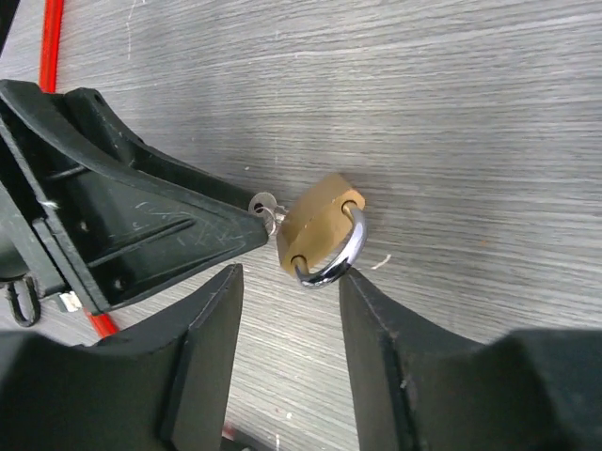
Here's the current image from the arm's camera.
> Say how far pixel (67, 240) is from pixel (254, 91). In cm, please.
13.5
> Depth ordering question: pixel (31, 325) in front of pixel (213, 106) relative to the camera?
no
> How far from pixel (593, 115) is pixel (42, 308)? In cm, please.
47.4
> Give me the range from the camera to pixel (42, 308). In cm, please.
38.9
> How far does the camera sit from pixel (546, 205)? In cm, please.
14.8
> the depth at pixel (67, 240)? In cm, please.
15.2
